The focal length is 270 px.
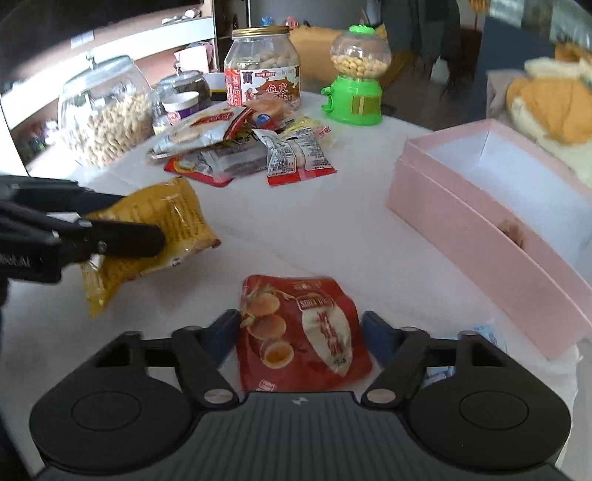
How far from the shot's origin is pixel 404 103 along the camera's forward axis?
2.025 m

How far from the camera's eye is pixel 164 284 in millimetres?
184

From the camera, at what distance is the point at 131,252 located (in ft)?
0.397

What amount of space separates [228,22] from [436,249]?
2.699 metres

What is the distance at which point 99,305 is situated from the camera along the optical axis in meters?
0.113

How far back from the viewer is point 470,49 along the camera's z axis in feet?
4.656

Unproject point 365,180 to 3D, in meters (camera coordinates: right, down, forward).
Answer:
(0.067, -0.069, 0.269)

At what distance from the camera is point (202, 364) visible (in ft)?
0.219

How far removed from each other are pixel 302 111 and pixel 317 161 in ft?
0.586

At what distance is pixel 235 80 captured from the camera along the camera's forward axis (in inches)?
13.64

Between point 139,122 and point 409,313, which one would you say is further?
point 139,122

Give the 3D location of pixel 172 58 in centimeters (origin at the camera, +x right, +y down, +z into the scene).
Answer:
(-99.8, -149.5, 162.0)

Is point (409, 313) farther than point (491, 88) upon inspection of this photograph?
No

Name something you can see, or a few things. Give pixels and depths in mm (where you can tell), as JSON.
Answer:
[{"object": "open pink box", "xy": [492, 207], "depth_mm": 150}, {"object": "red snack packet", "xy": [303, 333], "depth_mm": 119}, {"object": "green candy dispenser", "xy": [355, 74], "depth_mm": 324}, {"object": "peanut jar", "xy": [265, 70], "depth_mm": 329}, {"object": "light blue candy packet", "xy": [485, 330]}]

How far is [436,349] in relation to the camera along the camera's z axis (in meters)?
0.075

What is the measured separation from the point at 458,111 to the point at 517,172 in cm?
241.3

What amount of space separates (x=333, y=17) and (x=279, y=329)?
432.9cm

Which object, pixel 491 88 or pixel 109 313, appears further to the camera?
pixel 491 88
